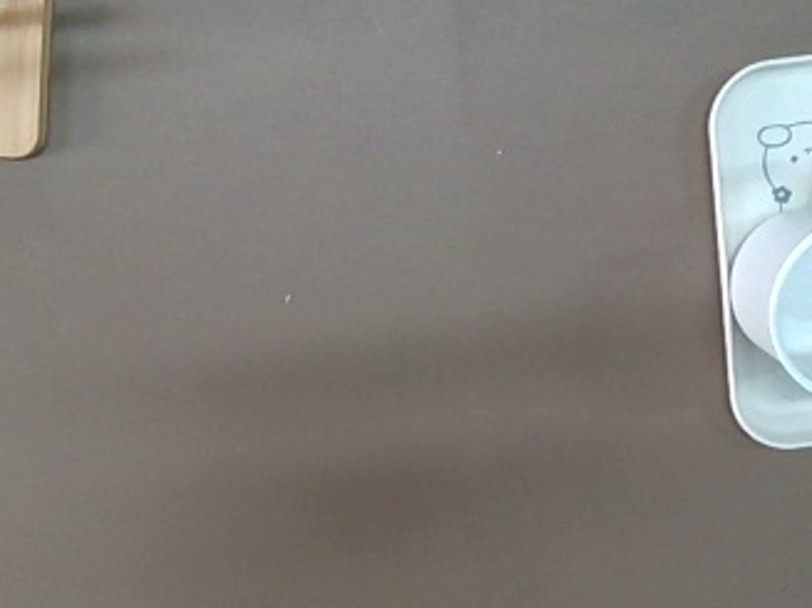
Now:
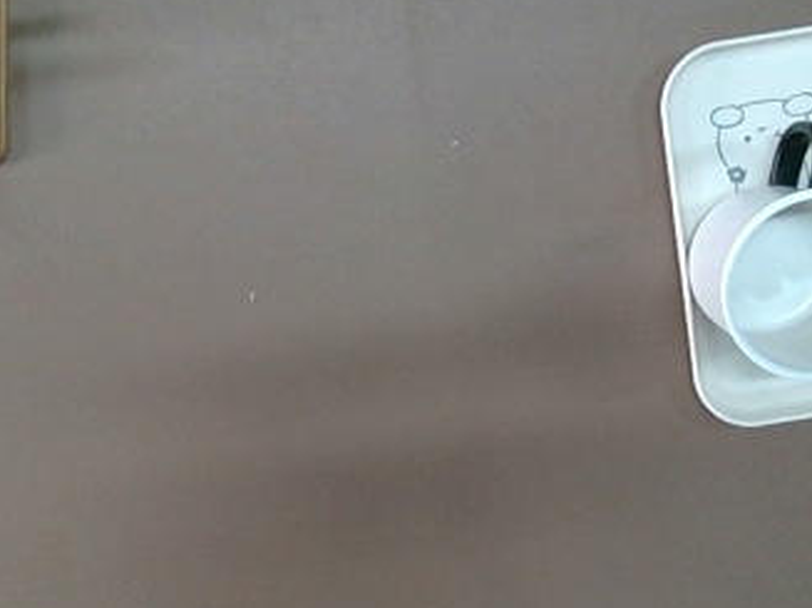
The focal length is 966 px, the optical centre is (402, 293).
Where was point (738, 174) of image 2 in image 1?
[783, 194]
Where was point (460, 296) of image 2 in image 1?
[498, 306]
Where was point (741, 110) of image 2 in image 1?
[788, 130]
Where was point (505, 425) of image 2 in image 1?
[538, 438]
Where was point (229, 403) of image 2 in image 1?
[260, 405]
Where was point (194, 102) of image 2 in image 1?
[239, 101]
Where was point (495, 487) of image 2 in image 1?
[525, 501]
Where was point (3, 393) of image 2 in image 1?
[31, 387]
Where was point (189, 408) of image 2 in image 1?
[220, 409]
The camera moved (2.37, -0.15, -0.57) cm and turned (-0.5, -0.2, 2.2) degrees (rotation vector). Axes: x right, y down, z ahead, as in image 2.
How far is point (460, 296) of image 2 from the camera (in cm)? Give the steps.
Same point in image 1: (498, 306)
Lens distortion: small
Without the rotation = (498, 306) rotated by (0.5, 0.2, -2.2) degrees = (502, 294)
Disparity in x = 502 - 460 = 42 px
Pixels from centre = 502 - 402 = 100 px
Depth = (focal length × move right - pixels from centre × move ahead) / disparity = (966 × 2.37 - 100 × (-0.57)) / 42 = (2289.42 - (-57)) / 42 = 2346.42 / 42 = 55.9 cm
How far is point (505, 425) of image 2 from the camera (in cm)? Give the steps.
Same point in image 1: (538, 438)
Lens distortion: small
Without the rotation = (538, 438) rotated by (0.5, 0.2, -2.2) degrees = (547, 424)
Disparity in x = 547 - 505 = 42 px
Pixels from centre = 547 - 402 = 145 px
Depth = (focal length × move right - pixels from centre × move ahead) / disparity = (966 × 2.37 - 145 × (-0.57)) / 42 = (2289.42 - (-82.65)) / 42 = 2372.07 / 42 = 56.5 cm
